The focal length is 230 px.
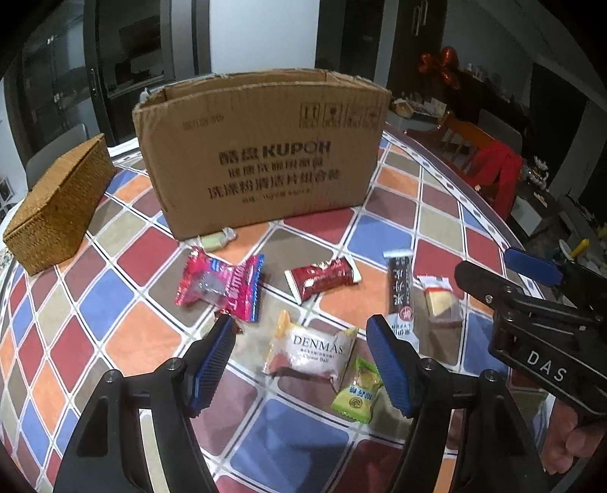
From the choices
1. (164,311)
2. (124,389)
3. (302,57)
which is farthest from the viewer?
(302,57)

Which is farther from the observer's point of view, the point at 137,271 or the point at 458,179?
the point at 458,179

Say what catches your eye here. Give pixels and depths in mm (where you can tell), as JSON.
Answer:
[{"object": "woven wicker basket", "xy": [57, 212]}, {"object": "open brown cardboard box", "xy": [262, 159], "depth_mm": 192}, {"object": "chequered tabletop", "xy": [125, 296], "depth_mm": 188}]

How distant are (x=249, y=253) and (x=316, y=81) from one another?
10.04 inches

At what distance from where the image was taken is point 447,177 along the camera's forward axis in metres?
0.371

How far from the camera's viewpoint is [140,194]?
11.57 inches

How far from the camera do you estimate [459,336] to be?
0.178m

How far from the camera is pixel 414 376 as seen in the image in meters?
0.069

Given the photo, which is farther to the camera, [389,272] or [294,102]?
[389,272]

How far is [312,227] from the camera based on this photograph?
25.7 cm

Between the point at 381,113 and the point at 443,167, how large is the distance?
310 millimetres

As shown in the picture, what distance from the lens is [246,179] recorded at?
0.203 metres

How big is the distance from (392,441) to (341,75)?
0.394 meters

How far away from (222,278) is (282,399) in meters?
0.103

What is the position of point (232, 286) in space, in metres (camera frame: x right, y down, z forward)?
(-0.053, 0.022, 0.176)

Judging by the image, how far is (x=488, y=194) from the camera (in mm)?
478

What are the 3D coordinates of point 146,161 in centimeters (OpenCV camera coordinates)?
(-12.9, -8.1, 15.2)

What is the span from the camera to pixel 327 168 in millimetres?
222
